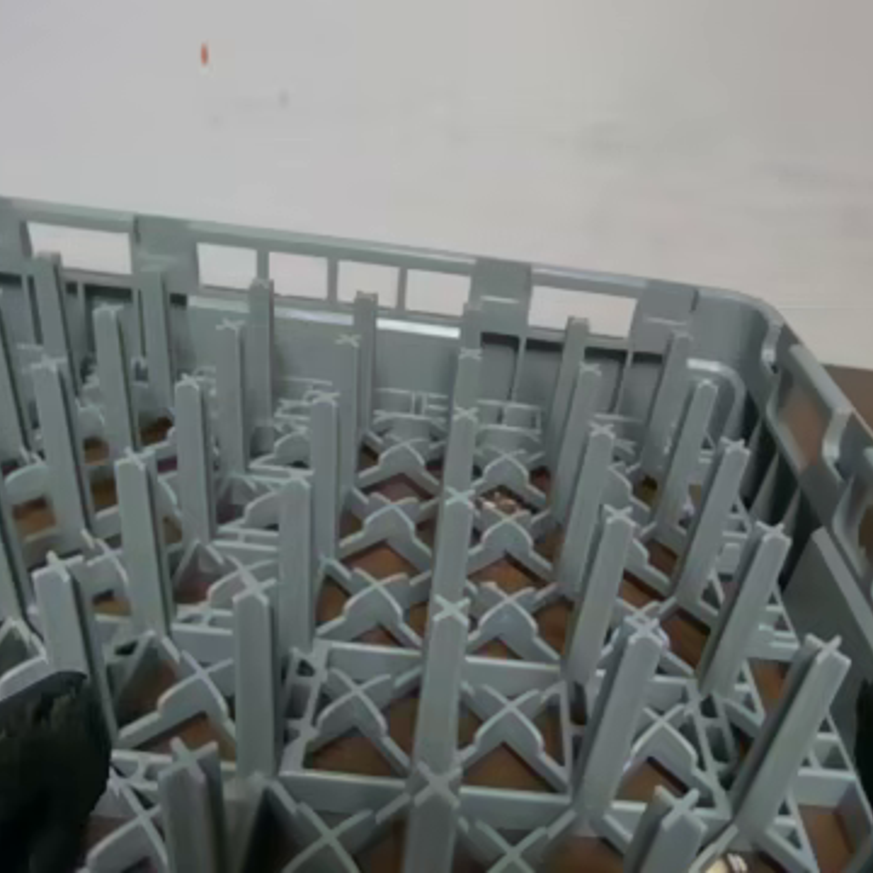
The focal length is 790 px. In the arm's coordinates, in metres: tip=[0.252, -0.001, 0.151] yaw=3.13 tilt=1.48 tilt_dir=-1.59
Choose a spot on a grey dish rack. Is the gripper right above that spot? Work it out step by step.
Grey dish rack: at (464, 556)
Going straight down, the gripper lands: below the picture
Error right in the picture ≈ 0.009 m
Error up in the picture ≈ 0.140 m
Picture right, in the arm's axes = (cos(yaw), sin(yaw)) = (cos(3.13), sin(3.13)) = (-1.000, 0.012)
Picture up, in the arm's axes = (-sin(yaw), cos(yaw)) = (-0.012, -1.000)
Move = error right · picture right + error up · picture up = 0.009 · (-1.000, 0.012) + 0.140 · (-0.012, -1.000) = (-0.011, -0.140) m
Target = tip + move = (0.252, -0.001) + (-0.011, -0.140) = (0.241, -0.141) m
Distance to move = √((-0.011)² + (-0.140)²) = 0.140 m
Lined up (within 0.02 m)? 0.140 ≥ 0.02, so no
